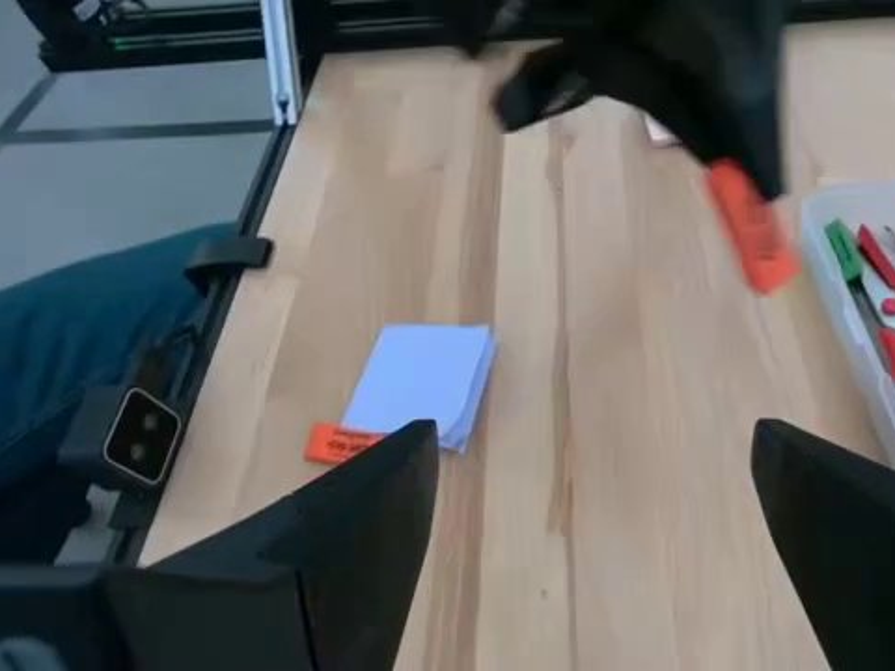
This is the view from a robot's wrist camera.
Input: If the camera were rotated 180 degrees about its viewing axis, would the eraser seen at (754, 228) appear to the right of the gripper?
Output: no
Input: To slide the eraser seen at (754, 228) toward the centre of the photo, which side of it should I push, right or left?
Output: right
